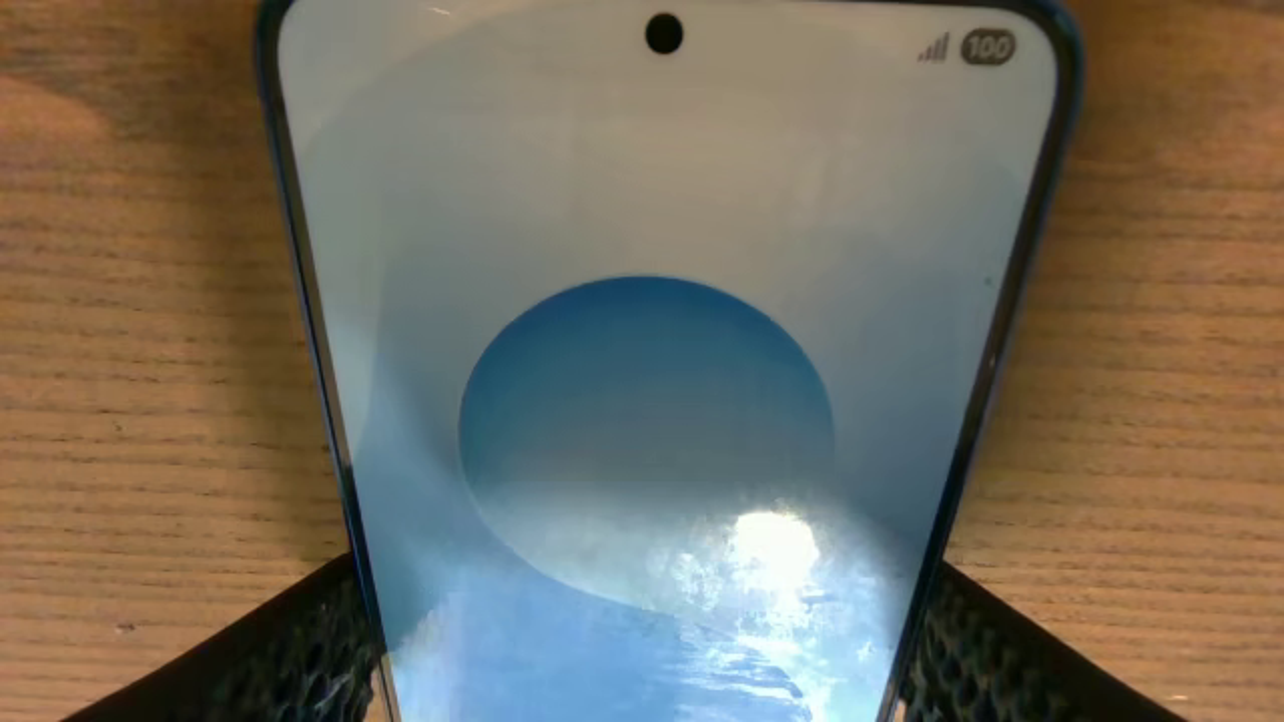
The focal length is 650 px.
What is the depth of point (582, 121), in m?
0.06
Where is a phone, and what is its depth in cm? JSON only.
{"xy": [663, 213], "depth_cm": 6.4}
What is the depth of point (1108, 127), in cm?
6.8
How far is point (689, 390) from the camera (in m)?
0.07
